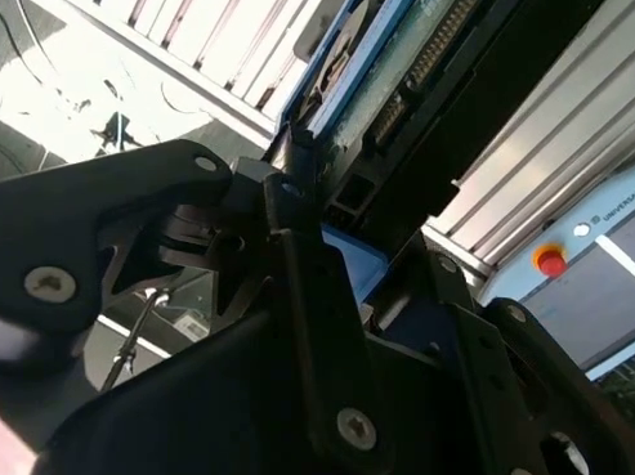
depth at the spot at [576, 115]: 21.4 inches
depth at the spot at [536, 131]: 22.0 inches
depth at the spot at [344, 278]: 3.7 inches
depth at the spot at [9, 34]: 54.0 inches
depth at the spot at [44, 74]: 56.1 inches
depth at the spot at [88, 169]: 3.5 inches
straight-line distance the spot at [88, 169] to the spot at [44, 74]: 62.8 inches
camera depth of the spot at [268, 137]: 23.1 inches
